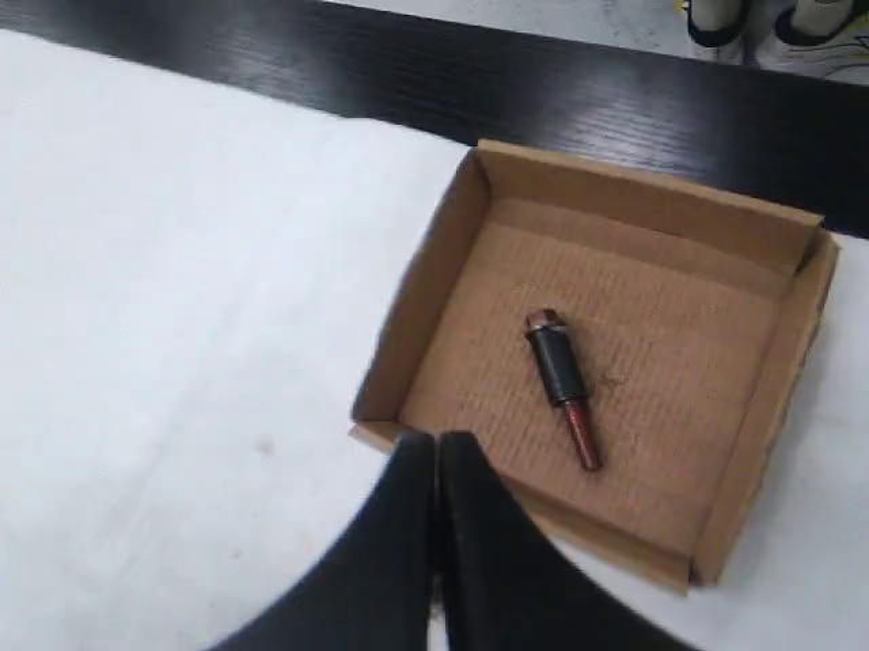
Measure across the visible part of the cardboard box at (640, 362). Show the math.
True size ~ 16.5 cm
Edge pixels: (406, 274), (782, 415)
Size in pixels = sqrt((782 - 406)**2 + (415 - 274)**2) = 402 px
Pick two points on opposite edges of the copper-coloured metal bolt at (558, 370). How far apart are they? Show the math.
True size ~ 7.4 cm
Edge pixels: (539, 311), (591, 471)
Size in pixels = sqrt((591 - 539)**2 + (471 - 311)**2) = 168 px
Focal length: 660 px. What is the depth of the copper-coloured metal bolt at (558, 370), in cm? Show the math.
Distance from the camera = focal length * true size / size in pixels = 660 * 7.4 / 168 = 29.1 cm
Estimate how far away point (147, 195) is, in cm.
42.6
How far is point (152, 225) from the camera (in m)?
0.42
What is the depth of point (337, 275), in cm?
36.4
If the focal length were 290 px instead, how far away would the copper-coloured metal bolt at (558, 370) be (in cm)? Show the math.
Distance from the camera = focal length * true size / size in pixels = 290 * 7.4 / 168 = 12.8 cm
